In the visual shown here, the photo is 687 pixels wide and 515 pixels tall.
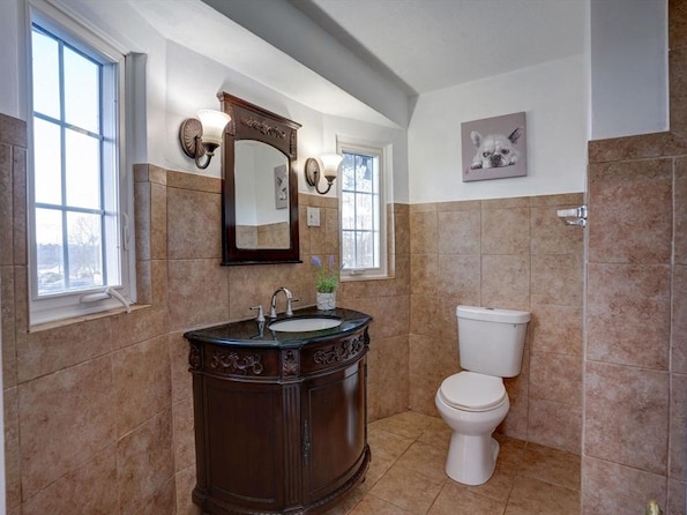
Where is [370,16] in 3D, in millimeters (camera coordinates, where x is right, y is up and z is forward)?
(132, 1195, 1775)

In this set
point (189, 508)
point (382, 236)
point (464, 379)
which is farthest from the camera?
point (382, 236)

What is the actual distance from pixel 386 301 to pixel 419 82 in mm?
1576

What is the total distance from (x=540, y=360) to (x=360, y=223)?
4.96 ft

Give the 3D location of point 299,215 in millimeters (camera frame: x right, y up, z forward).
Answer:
(-269, 260, 2198)

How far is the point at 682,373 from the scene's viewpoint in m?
1.11

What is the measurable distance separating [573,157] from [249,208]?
6.42ft

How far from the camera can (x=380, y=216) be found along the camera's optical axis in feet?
8.90

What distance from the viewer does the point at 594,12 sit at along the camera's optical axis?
1.20 m

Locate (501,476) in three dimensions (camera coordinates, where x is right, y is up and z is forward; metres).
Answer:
(0.90, -1.24, 2.04)

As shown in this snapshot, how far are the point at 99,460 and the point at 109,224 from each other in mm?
866

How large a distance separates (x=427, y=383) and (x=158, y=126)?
7.91 ft

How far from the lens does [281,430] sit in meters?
1.51

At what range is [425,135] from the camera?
270 centimetres

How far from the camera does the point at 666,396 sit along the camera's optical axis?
3.70 ft

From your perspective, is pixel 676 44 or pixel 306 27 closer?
pixel 676 44

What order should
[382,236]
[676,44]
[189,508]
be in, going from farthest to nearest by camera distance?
[382,236], [189,508], [676,44]

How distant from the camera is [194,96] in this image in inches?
65.8

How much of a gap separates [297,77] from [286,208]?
2.30 ft

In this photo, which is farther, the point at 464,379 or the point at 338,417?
the point at 464,379

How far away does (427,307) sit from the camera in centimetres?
272

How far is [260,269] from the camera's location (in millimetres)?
1975

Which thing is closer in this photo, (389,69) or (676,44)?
(676,44)
